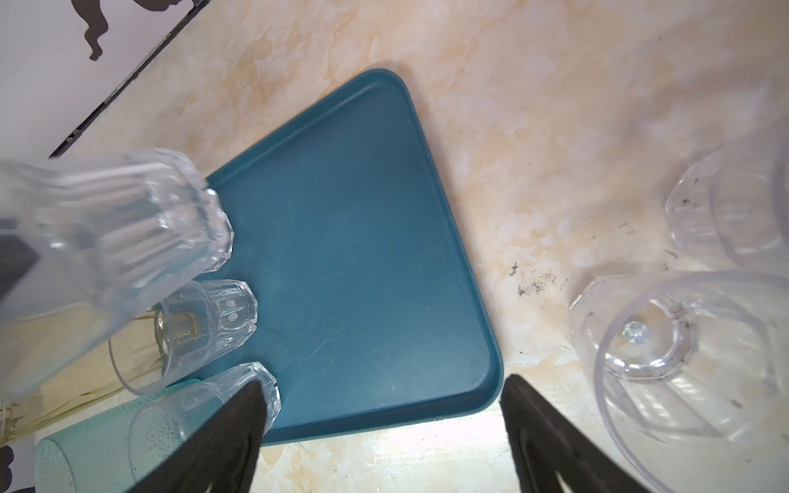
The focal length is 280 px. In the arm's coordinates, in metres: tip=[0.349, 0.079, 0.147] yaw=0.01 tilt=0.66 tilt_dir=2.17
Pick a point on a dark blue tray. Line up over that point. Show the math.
Dark blue tray: at (374, 341)
Going straight down, the gripper lands at: (453, 319)
Gap right in the picture ≈ -0.069 m
Gap up in the picture ≈ -0.023 m
Picture right, in the arm's axes = (cos(yaw), sin(yaw)) = (cos(0.01), sin(0.01)) = (1.000, 0.010)
Picture up, in the arm's axes = (-sin(yaw), cos(yaw)) = (-0.010, 1.000)
Move = gap right × picture right + gap up × picture up = -0.069 × (1.000, 0.010) + (-0.023) × (-0.010, 1.000) = (-0.069, -0.024) m
Target = tip + move = (0.349, 0.079) + (-0.069, -0.024) = (0.280, 0.055) m
Distance to move = √((-0.069)² + (-0.024)²) = 0.073 m
Lined up to begin with (within 0.02 m)? 0.073 ≥ 0.02, so no
